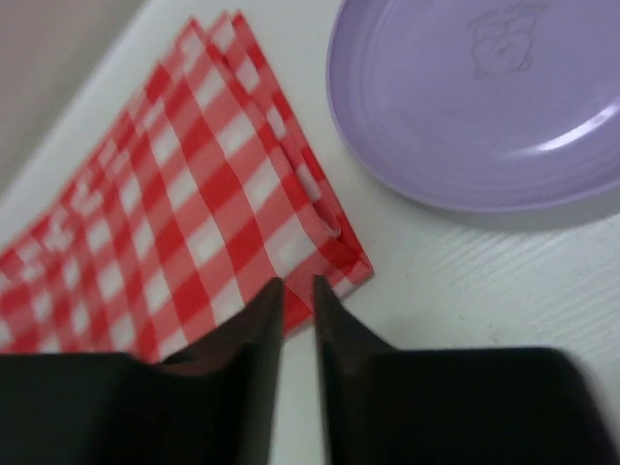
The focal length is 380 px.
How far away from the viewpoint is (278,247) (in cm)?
25.8

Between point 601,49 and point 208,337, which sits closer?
point 208,337

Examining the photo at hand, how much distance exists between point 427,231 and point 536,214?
0.179 feet

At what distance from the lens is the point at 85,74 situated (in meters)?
0.482

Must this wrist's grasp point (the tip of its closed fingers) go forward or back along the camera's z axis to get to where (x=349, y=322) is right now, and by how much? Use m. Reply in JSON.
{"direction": "back", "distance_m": 0.053}

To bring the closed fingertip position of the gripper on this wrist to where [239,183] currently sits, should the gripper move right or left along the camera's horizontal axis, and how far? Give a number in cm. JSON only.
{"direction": "left", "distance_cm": 5.0}

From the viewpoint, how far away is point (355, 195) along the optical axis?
24.5 cm

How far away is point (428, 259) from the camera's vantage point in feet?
0.704

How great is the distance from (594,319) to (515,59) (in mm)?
136

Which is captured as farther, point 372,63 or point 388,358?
point 372,63

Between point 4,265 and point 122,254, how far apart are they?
0.263m

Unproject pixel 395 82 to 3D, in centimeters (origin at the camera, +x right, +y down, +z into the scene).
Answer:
(5.2, -9.5, 23.8)

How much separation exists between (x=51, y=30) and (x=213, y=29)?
0.222 m

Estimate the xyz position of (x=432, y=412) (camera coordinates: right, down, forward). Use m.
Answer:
(0.010, 0.014, 0.030)

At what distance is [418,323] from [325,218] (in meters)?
0.086

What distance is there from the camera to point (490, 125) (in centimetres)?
20.4

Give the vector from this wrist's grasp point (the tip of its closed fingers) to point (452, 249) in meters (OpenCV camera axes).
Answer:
(0.082, -0.011, 0.059)

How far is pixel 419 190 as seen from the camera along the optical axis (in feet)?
0.658

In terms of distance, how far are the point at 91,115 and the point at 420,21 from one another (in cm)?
40.1

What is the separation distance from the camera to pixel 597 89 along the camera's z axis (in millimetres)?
178

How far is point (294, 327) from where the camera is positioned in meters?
0.245

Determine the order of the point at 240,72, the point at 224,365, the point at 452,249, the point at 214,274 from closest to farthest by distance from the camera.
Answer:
the point at 224,365 < the point at 452,249 < the point at 214,274 < the point at 240,72

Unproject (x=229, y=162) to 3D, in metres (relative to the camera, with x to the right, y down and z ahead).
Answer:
(-0.066, -0.058, 0.305)

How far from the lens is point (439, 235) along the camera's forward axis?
0.213m

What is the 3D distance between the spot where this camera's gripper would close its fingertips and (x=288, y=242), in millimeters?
106

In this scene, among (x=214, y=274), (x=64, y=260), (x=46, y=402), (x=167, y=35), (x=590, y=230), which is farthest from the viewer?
(x=64, y=260)

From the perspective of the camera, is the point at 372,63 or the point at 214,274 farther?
the point at 214,274
